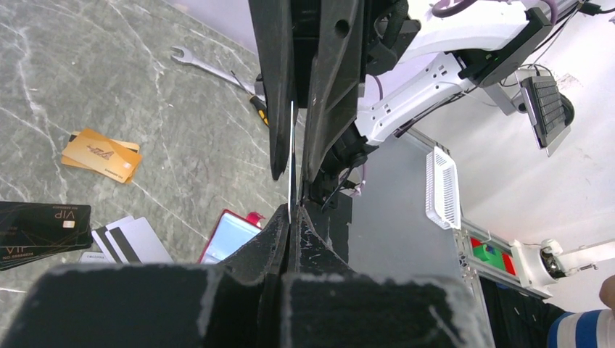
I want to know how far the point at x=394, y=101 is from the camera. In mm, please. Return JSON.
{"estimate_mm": 537}
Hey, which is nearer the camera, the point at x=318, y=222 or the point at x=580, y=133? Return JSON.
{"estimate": "point at x=318, y=222"}
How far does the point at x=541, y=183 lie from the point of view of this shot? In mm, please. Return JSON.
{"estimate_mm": 1569}
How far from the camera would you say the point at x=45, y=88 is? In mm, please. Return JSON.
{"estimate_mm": 454}
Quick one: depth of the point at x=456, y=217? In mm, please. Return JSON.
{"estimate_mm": 855}
